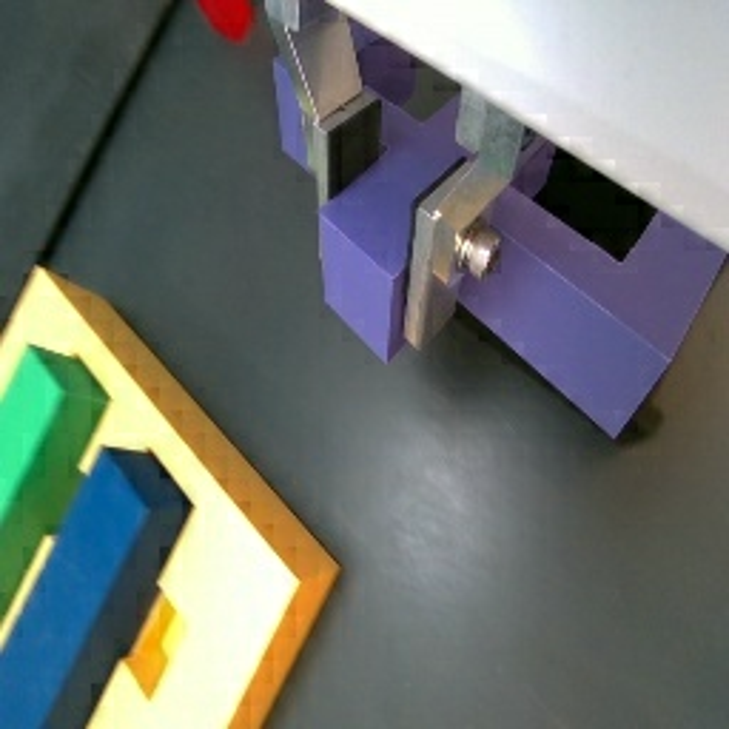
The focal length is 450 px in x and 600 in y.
Input: point (x=61, y=599) or point (x=303, y=482) nearer to camera
Format: JSON
Output: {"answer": "point (x=61, y=599)"}
Input: What's the depth to point (x=422, y=633) in mm? No need to be exact. Format: JSON
Output: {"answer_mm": 223}
Input: Point (x=508, y=240) is it farther from camera than point (x=263, y=505)? Format: JSON
Output: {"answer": false}
Input: Point (x=303, y=482) to point (x=508, y=240), how far in mm? No need to be exact. Format: JSON
Output: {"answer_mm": 162}
Input: Give me the range from the camera to point (x=590, y=528). Give it in mm. No need to be exact. Format: JSON
Output: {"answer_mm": 207}
